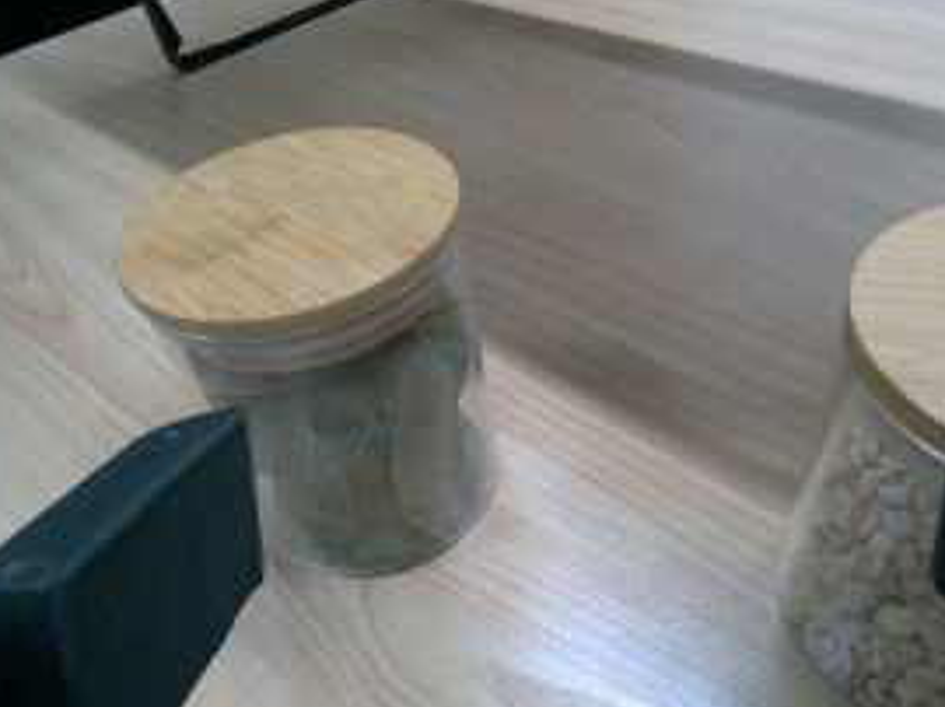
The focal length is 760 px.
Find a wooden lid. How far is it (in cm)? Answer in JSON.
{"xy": [295, 232], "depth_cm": 14.3}
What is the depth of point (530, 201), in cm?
29.9
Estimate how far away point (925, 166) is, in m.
0.293
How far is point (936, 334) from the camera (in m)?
0.113
